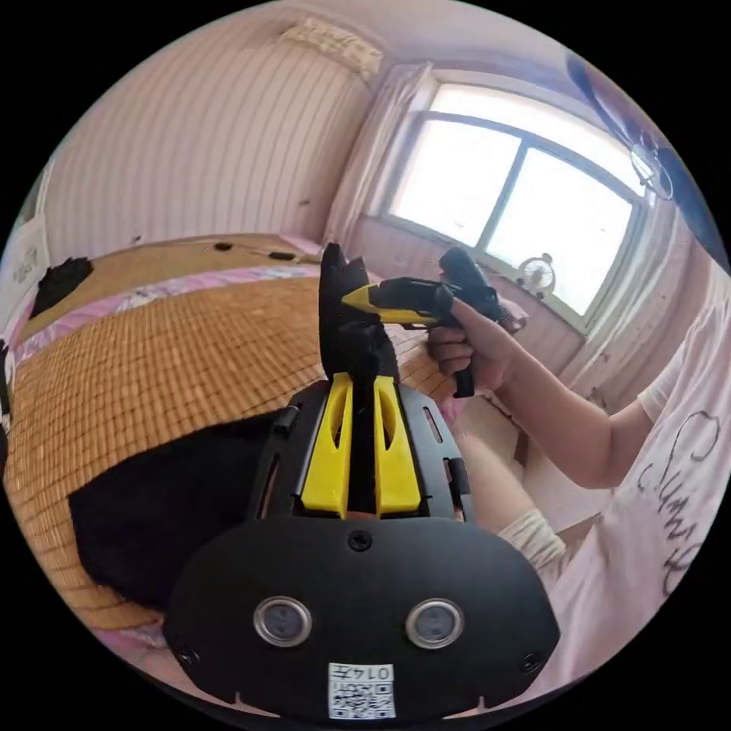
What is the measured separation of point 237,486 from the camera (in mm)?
287

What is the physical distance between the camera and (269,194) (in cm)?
146.7

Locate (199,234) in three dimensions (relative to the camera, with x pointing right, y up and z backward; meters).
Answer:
(-1.509, 1.229, -1.285)

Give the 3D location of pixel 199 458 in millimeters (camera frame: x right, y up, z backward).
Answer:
(-304, -153, -292)

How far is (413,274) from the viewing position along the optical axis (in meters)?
2.07

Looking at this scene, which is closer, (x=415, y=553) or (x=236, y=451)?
(x=415, y=553)

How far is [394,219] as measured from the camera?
200.9 cm

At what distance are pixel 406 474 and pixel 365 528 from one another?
0.03 m

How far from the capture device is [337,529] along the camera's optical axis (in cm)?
4.8

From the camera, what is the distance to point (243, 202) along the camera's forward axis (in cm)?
135.9

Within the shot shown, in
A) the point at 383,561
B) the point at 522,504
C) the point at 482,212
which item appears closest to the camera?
the point at 383,561

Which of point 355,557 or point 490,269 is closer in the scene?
point 355,557

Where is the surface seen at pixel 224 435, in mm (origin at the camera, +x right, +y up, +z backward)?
(-274, -119, -340)

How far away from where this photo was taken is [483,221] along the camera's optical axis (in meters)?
1.55

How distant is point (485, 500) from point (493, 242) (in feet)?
6.98

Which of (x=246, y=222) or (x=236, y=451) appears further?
(x=246, y=222)

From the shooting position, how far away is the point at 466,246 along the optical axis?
1704 millimetres

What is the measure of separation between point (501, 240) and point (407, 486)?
2.26 m

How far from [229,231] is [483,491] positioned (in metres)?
2.46

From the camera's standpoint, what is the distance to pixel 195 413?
366 mm

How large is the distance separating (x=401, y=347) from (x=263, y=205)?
198.8 centimetres

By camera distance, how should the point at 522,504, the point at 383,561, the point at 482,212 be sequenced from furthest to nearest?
the point at 482,212 > the point at 522,504 > the point at 383,561

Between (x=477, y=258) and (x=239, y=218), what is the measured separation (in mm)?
2261
